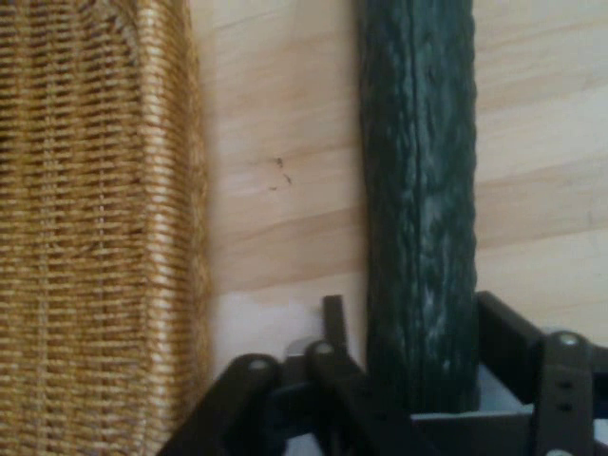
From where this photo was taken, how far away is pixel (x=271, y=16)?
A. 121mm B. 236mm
B.

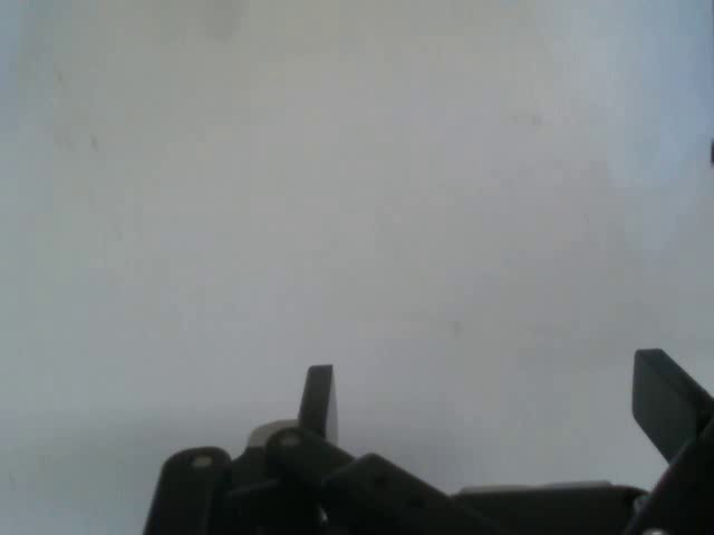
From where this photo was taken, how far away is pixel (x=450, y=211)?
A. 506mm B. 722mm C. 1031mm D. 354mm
D.

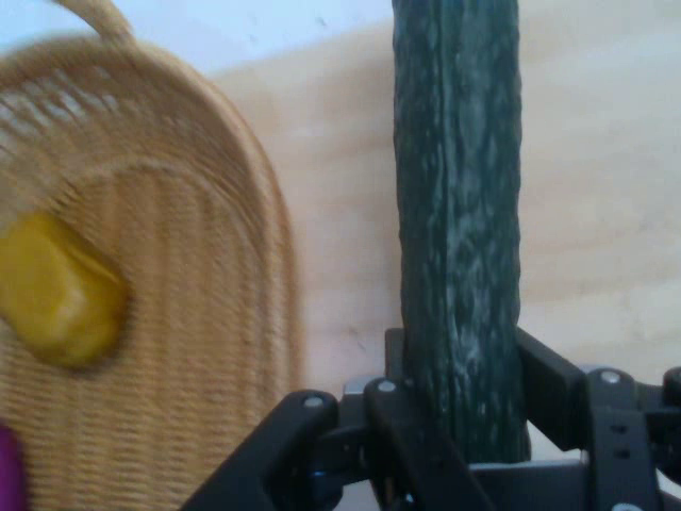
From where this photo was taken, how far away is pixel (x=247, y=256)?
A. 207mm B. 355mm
B.

